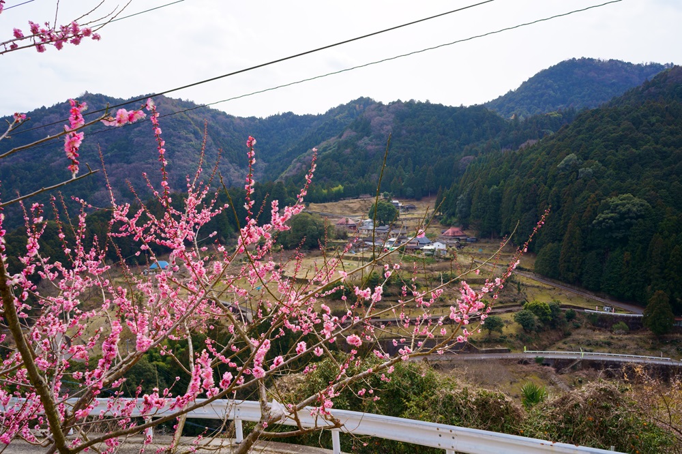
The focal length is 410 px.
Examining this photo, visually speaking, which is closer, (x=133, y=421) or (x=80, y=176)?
(x=80, y=176)

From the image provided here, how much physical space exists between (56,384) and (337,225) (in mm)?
39301

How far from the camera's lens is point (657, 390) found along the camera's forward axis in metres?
5.20

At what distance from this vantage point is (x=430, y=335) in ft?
9.57

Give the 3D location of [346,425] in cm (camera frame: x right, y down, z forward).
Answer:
(5, 165, 345)

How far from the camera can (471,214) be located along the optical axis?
42.3m

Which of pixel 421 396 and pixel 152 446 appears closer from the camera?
pixel 152 446

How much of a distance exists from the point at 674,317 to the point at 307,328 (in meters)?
26.7

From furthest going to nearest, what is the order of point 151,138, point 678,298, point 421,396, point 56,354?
point 151,138, point 678,298, point 421,396, point 56,354

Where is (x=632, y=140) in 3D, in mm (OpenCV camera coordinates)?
(24389, -7274, 34562)

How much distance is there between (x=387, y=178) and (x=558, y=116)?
33123mm

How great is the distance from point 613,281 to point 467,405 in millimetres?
27778

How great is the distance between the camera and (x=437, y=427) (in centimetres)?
307

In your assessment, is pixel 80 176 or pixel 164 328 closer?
pixel 80 176

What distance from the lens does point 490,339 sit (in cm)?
2164

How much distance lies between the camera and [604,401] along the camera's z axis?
3867mm

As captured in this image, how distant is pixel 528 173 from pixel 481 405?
38076 millimetres

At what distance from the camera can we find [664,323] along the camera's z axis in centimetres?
2180

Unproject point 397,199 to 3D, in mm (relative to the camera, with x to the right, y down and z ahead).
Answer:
(8123, -3940, 58938)

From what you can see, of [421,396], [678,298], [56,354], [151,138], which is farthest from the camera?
[151,138]

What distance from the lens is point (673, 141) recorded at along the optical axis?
108 feet

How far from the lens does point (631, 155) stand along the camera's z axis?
32.8 metres

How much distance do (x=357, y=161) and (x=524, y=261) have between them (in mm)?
40243
